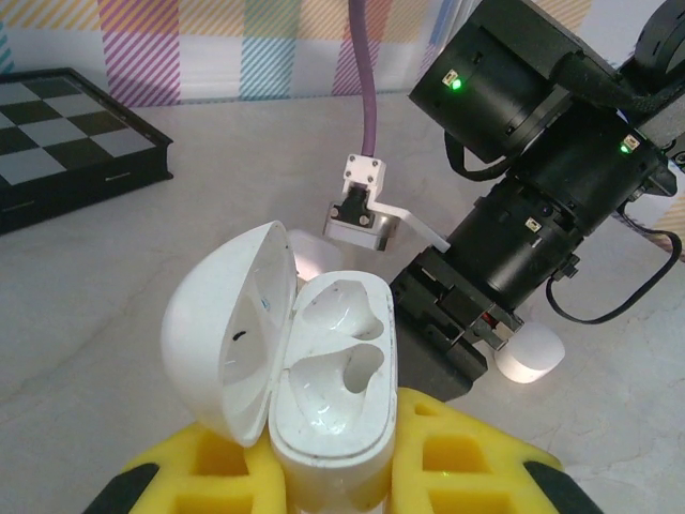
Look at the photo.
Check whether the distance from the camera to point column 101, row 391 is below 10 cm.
no
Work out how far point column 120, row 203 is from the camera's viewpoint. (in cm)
approx. 37.9 cm
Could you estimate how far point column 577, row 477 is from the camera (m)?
approx. 0.285 m
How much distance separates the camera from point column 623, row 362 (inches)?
approx. 15.0 in
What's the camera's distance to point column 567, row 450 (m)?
approx. 0.298 m
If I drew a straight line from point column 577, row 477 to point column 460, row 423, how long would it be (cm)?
approx. 28.6 cm
